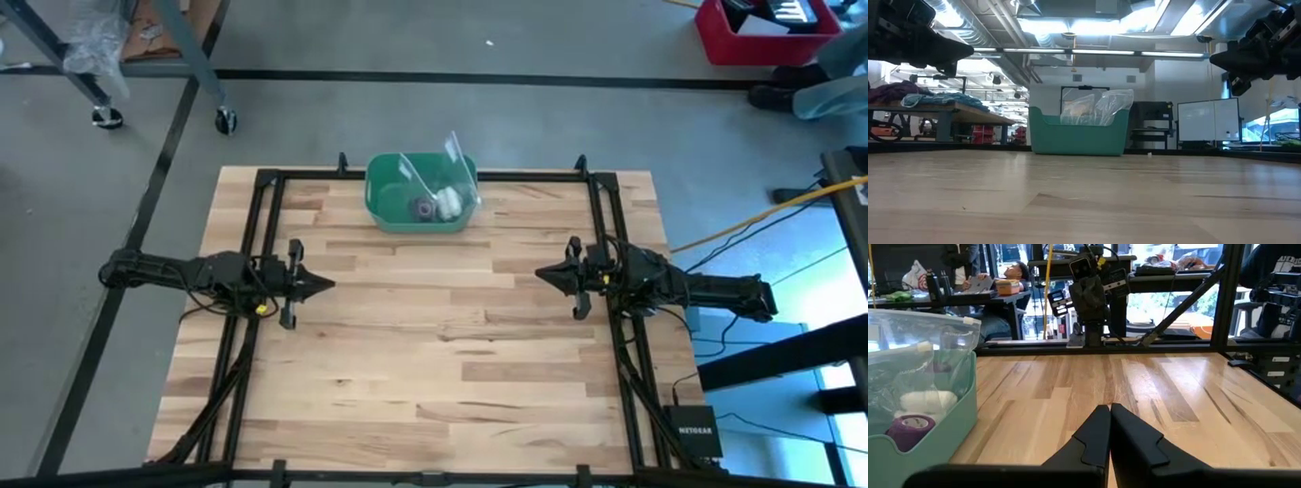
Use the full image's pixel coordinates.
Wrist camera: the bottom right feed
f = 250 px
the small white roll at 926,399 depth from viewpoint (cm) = 37.9
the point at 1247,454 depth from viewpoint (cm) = 31.6
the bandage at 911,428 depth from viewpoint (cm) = 33.5
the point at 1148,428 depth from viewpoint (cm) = 8.1
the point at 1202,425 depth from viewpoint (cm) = 37.3
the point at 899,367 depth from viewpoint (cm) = 33.9
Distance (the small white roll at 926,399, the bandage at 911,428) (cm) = 5.5
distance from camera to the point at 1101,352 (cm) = 72.8
